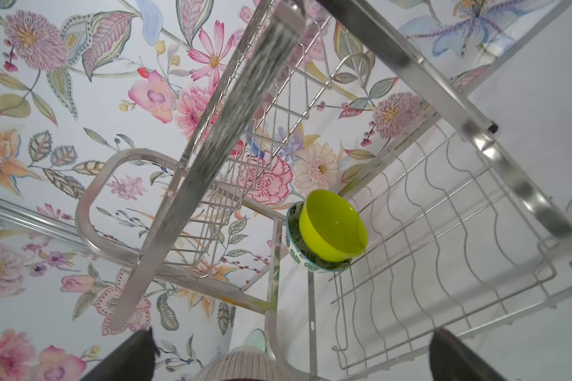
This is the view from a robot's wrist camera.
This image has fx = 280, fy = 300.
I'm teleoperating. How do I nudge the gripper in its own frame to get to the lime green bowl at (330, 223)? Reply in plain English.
Move 73 mm right, 168 mm down and 317 mm forward.
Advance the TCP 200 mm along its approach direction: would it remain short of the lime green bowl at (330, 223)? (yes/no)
yes
